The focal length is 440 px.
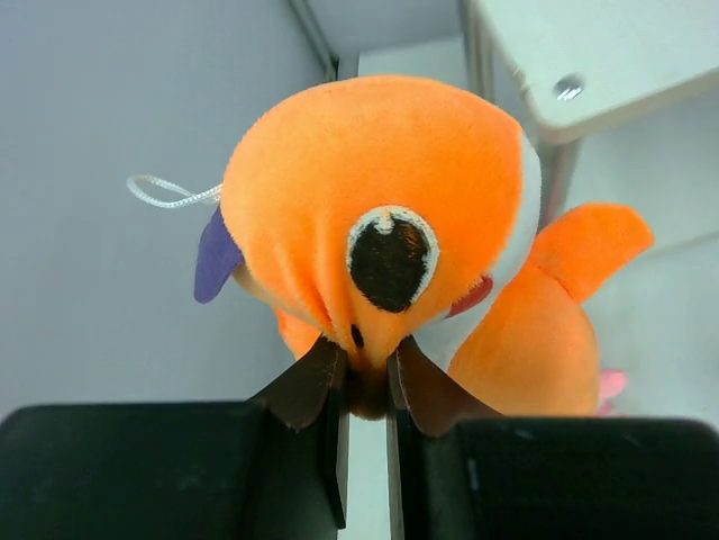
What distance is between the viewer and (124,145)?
368 mm

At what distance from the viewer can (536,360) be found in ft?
0.46

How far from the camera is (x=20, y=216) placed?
28.6cm

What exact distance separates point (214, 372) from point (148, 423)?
18.40 inches

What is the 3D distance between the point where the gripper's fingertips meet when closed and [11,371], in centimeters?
26.4

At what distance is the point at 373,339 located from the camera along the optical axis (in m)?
0.10

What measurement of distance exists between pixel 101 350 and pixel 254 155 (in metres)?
0.31

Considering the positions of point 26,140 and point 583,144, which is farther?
point 583,144

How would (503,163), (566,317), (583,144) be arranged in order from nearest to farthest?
(503,163), (566,317), (583,144)

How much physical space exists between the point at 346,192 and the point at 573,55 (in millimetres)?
178

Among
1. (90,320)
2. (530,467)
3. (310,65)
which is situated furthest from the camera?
(310,65)

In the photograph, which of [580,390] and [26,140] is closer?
[580,390]

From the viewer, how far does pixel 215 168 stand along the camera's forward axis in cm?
48.3

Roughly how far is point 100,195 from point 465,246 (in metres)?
0.34

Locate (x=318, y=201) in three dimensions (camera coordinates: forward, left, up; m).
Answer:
(0.102, 0.011, 0.016)

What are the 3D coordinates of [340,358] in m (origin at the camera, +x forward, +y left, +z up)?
(0.103, 0.006, -0.020)

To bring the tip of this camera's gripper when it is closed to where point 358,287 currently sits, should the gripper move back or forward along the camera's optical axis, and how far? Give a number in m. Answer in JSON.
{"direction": "back", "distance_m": 0.047}

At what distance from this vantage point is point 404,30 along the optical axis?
0.71 m

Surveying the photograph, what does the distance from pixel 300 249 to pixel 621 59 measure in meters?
0.20

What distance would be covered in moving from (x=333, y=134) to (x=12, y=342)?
0.29 meters

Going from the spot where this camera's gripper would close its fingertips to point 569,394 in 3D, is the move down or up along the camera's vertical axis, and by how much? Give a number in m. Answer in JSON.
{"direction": "down", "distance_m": 0.022}

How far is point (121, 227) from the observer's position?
363mm

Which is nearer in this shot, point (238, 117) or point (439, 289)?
point (439, 289)

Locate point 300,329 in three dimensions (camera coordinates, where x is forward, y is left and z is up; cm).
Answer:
(12.3, 1.8, -1.6)

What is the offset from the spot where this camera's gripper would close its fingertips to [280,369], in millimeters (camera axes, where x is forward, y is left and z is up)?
(443, 116, -114)

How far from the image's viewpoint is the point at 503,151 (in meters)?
0.10

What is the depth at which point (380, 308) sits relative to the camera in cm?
10.3
